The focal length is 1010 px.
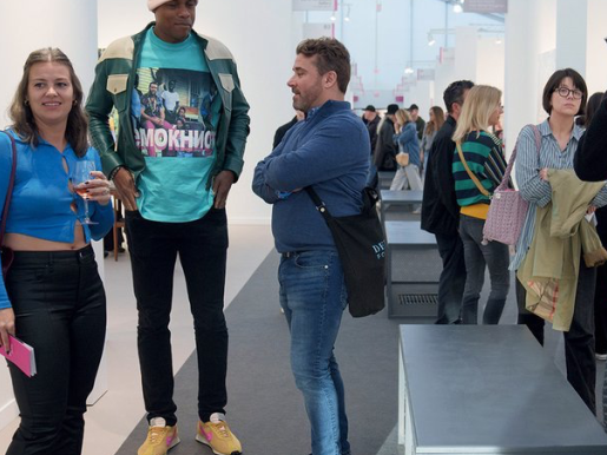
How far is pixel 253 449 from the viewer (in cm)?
413

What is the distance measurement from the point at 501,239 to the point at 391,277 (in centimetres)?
334

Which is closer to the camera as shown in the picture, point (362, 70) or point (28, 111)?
point (28, 111)

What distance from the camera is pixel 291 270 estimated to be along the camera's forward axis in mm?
3337

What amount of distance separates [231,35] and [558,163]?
10374 millimetres

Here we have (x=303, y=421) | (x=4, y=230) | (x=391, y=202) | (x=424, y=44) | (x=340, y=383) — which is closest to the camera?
(x=4, y=230)

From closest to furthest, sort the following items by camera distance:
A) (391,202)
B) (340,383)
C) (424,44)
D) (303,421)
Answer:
1. (340,383)
2. (303,421)
3. (391,202)
4. (424,44)

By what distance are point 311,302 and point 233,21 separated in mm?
11039

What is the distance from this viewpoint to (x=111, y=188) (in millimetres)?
3063

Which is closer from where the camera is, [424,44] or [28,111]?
[28,111]

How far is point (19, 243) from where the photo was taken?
2.90m

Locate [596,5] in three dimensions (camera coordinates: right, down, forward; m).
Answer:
(3.80, -2.88, 12.95)

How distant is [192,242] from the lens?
3843 mm

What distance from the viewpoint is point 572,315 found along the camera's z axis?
3.79 m

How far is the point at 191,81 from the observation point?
12.3ft

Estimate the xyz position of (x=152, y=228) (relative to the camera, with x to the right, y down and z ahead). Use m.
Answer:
(-0.55, 0.01, 3.79)

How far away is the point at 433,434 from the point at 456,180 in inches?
105

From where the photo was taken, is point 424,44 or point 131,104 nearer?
point 131,104

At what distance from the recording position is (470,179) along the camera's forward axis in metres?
4.98

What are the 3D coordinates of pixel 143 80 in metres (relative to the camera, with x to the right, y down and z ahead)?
(-0.56, -0.52, 3.70)

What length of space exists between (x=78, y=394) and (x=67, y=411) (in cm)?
8

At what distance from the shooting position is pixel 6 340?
280cm

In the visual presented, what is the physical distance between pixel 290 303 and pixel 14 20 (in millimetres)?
1988
